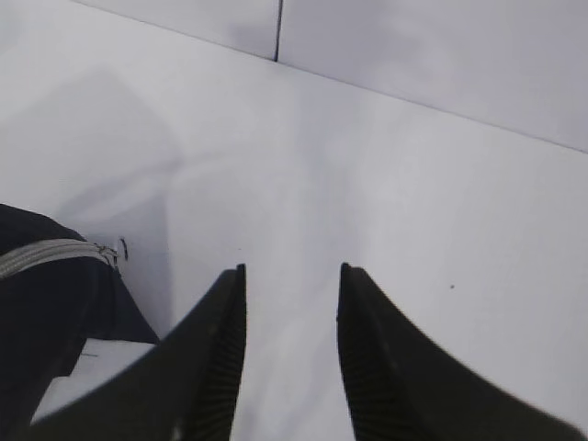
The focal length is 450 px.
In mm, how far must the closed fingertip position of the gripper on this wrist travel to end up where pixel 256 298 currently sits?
282

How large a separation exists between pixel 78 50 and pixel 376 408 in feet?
1.498

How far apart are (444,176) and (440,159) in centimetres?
1.8

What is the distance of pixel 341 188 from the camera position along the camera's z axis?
0.422 m

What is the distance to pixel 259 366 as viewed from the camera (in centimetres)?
38.1

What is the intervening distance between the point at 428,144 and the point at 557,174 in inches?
5.02

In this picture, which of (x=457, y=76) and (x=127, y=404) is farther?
(x=457, y=76)

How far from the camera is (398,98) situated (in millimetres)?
447

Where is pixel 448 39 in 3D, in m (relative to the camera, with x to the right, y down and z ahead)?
(0.118, -0.126, 0.350)

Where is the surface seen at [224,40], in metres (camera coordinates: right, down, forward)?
(-0.070, -0.159, 0.442)

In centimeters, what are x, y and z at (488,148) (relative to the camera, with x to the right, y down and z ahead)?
(18.7, -5.4, 44.1)

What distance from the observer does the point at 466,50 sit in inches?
14.03

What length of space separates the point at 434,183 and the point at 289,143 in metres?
0.142

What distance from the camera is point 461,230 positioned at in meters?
0.420

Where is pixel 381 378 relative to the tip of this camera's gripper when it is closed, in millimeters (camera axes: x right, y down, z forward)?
(16, 4, -44)

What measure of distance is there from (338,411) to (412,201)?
195 millimetres

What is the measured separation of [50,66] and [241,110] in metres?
0.183

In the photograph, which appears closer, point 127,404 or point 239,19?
point 127,404

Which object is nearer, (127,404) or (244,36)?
(127,404)

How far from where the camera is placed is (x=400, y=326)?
8.8 cm

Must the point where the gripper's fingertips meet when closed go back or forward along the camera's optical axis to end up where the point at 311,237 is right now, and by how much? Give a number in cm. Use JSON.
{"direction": "forward", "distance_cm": 28.9}

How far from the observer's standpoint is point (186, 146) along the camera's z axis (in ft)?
1.383

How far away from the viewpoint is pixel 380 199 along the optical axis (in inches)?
16.63

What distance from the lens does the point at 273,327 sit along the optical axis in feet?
1.279

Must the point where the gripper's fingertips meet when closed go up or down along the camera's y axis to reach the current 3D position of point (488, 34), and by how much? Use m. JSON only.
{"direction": "up", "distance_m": 0.150}
